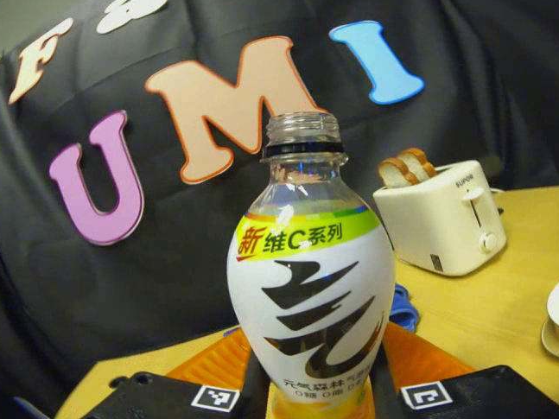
Which of the spot at x=289, y=299 and the spot at x=479, y=244 is at the greater distance from the camera? the spot at x=479, y=244
What's the depth to the spot at x=389, y=270? (in cm) 8.4cm
Tell me: the spot at x=130, y=206 or the spot at x=363, y=337, which is nearer the camera? the spot at x=363, y=337
Judging from the image, how far is the spot at x=331, y=281 from the spot at x=479, y=244? (in cm) 40.3cm
Camera-to-spot at x=446, y=382 range? (in cm) 5.9cm
